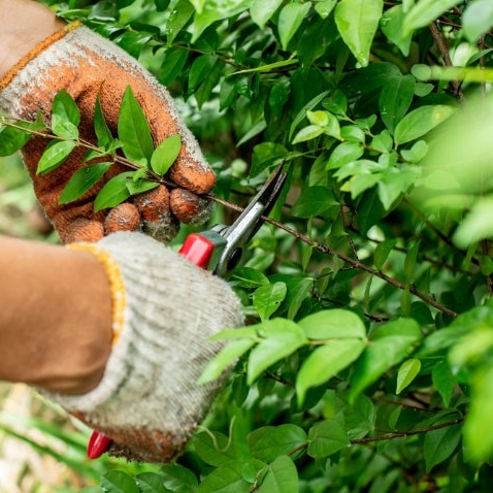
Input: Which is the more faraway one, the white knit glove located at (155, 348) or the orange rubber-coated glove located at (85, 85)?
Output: It would be the orange rubber-coated glove.
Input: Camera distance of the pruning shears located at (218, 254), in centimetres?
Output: It's roughly 79 cm from the lens.
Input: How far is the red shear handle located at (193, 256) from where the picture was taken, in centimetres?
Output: Approximately 77 cm.
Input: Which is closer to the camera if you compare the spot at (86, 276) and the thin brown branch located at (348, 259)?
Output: Closer: the spot at (86, 276)
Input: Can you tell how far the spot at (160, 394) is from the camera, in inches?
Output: Maybe 28 in.
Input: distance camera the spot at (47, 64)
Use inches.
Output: 32 in from the camera.
